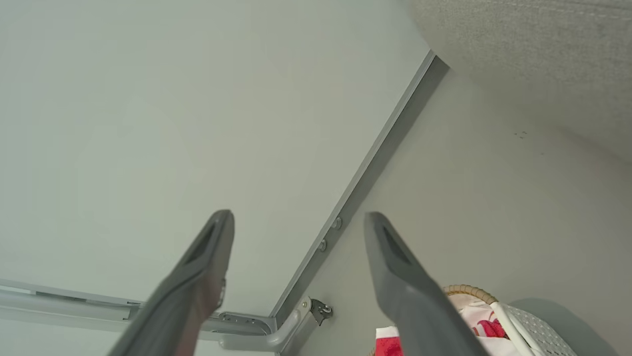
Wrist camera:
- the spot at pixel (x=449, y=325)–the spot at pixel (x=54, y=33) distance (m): 0.71
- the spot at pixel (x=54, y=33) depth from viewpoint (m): 0.52
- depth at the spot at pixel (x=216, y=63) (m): 0.62
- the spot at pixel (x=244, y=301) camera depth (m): 0.96
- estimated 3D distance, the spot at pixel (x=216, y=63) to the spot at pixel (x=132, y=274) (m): 0.59
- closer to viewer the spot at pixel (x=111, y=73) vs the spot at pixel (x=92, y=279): spot at pixel (x=111, y=73)
